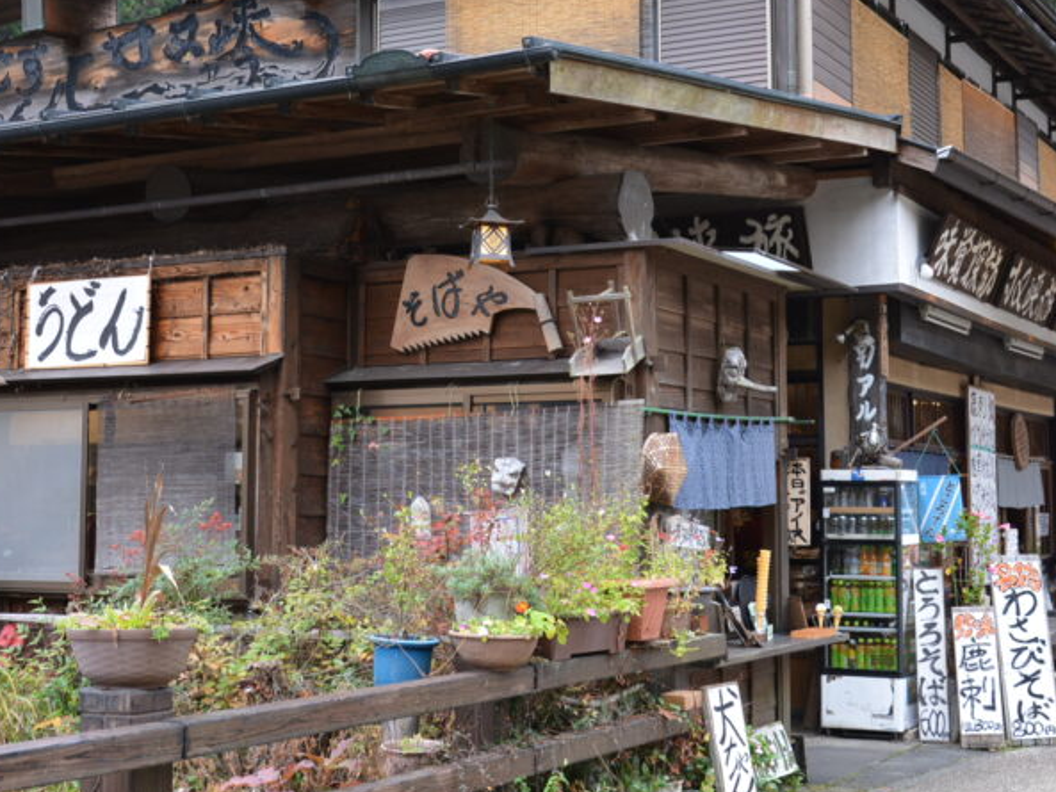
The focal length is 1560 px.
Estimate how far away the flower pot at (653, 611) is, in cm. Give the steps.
Opposite edges: (654, 578), (648, 643)
Physical size ≈ 34.2 cm
Apparent size = √((654 - 648)² + (643 - 578)²) = 65 px
Depth = focal length · physical size / apparent size = 1560 · 34.2 / 65 = 820.8 cm
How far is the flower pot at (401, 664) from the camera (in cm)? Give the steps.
Opposite edges: (372, 644), (438, 644)
Physical size ≈ 30.8 cm
Apparent size = 438 - 372 = 66 px
Depth = focal length · physical size / apparent size = 1560 · 30.8 / 66 = 728.0 cm
